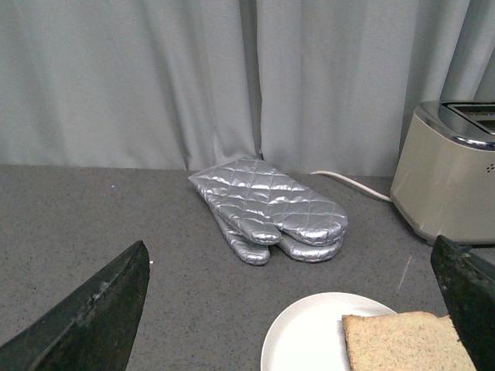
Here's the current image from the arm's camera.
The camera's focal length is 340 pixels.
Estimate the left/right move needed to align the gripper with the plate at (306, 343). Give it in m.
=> 0.047 meters right
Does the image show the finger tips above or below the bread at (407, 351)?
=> above
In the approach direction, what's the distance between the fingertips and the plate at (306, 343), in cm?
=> 15.9 centimeters
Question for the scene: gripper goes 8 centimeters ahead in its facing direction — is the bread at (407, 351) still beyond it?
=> yes
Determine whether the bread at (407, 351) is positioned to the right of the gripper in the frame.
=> yes
